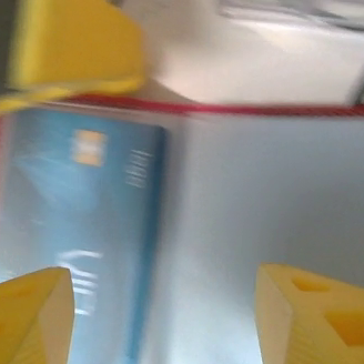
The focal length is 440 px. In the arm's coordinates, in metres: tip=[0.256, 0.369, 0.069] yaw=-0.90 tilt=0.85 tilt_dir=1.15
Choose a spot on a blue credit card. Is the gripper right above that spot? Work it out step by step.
Blue credit card: at (74, 239)
Going straight down, the gripper lands at: (238, 274)
Gap right in the picture ≈ -0.050 m
Gap up in the picture ≈ 0.012 m
Picture right, in the arm's axes = (cos(yaw), sin(yaw)) = (cos(-0.90), sin(-0.90)) = (0.622, -0.783)
Picture up, in the arm's axes = (-sin(yaw), cos(yaw)) = (0.783, 0.622)
Move = gap right · picture right + gap up · picture up = -0.050 · (0.622, -0.783) + 0.012 · (0.783, 0.622) = (-0.022, 0.047) m
Target = tip + move = (0.256, 0.369) + (-0.022, 0.047) = (0.234, 0.416) m
Distance to move = √((-0.022)² + 0.047²) = 0.052 m
Lined up (within 0.02 m)? 0.052 ≥ 0.02, so no
